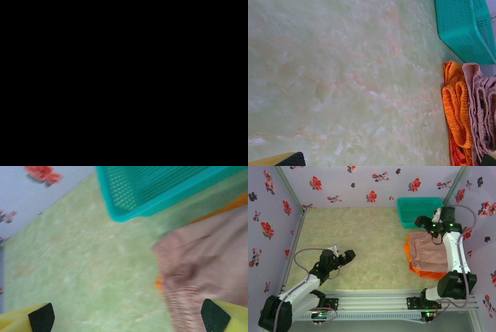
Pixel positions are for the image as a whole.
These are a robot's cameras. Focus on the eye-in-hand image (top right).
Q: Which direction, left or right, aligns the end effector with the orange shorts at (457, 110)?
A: Right
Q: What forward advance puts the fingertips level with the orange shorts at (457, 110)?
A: ~31.2 cm
